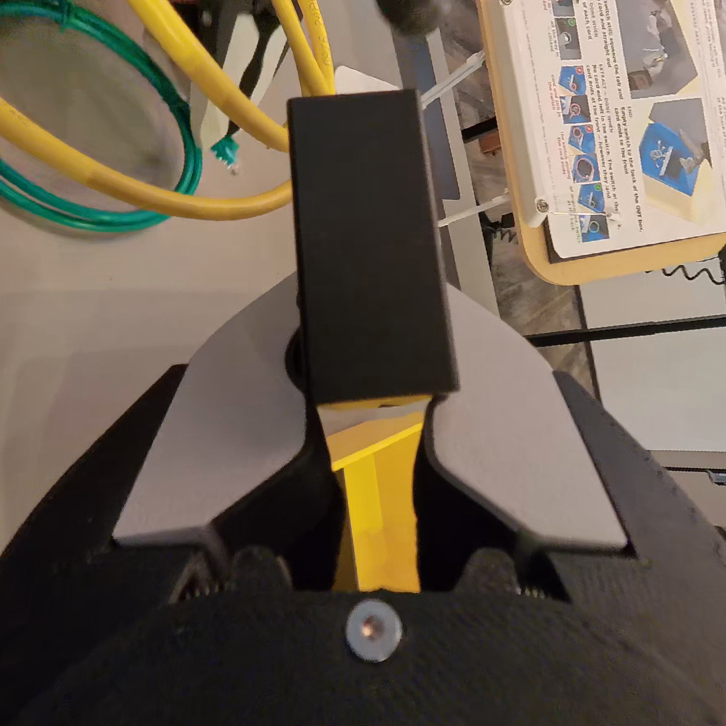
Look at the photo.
Q: Range to the yellow box wall seen at [374, 521]? Round it.
A: Roughly 45 centimeters.
Q: Estimate how far the green plug seen at [225, 152] lies from the yellow box wall seen at [374, 521] in the physical scene. Round it.
A: Roughly 35 centimeters in a straight line.
Q: How far do you reckon pixel [356, 165] is from pixel [14, 409]? Round it.
A: About 24 centimeters apart.
